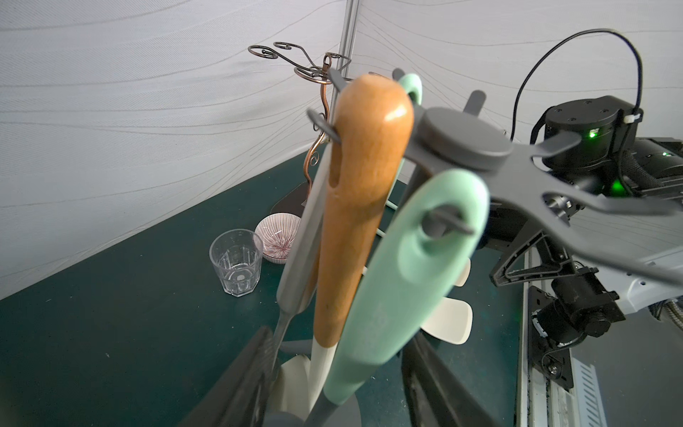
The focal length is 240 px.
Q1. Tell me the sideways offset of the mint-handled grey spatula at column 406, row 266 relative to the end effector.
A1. 1.5 cm to the right.

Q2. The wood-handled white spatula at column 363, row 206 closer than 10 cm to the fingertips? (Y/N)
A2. Y.

